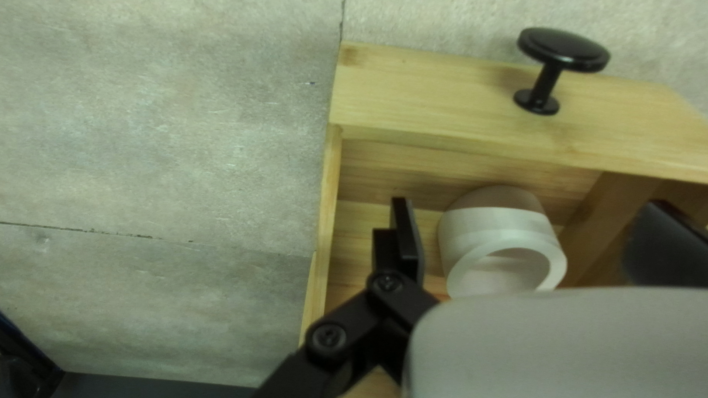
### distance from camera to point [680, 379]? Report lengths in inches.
2.5 inches

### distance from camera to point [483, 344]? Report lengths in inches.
2.8 inches

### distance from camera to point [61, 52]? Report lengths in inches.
7.4 inches

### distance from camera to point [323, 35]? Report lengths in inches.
6.9 inches

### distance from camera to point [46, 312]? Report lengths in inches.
15.1 inches

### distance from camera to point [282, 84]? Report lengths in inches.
7.6 inches

